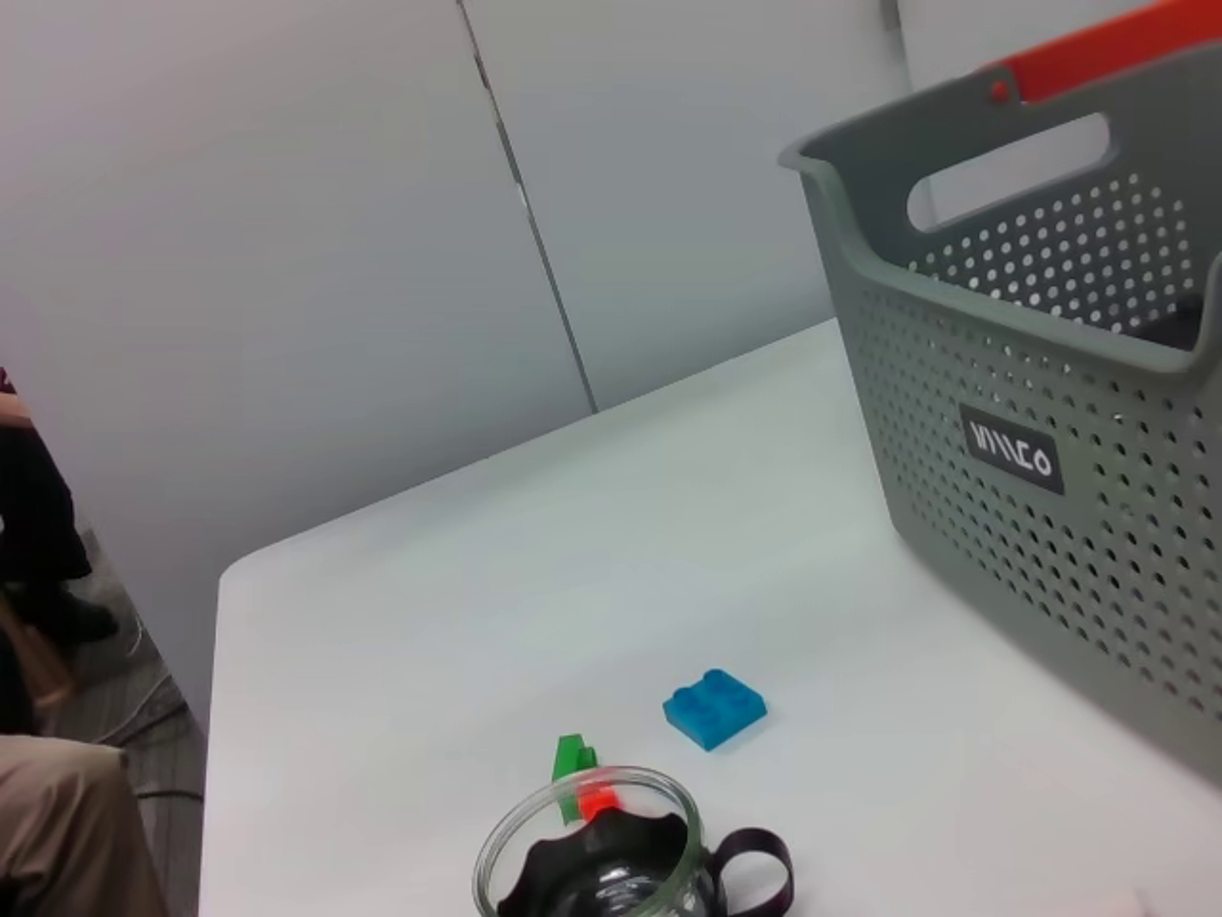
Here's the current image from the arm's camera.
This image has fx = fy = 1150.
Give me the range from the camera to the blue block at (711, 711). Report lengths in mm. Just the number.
487
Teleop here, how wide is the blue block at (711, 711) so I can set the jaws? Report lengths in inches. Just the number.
1.3
